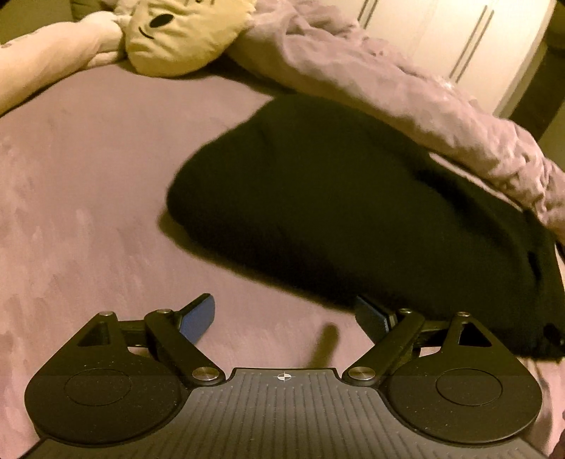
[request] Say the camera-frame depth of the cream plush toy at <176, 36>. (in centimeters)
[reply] 32cm.
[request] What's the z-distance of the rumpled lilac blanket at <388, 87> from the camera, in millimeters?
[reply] 383mm.
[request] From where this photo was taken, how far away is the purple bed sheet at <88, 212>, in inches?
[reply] 7in.
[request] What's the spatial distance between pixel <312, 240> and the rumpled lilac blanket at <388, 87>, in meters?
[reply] 0.38m.
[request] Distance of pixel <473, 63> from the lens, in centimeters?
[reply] 124cm.
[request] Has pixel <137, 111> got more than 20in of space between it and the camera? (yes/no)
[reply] No.
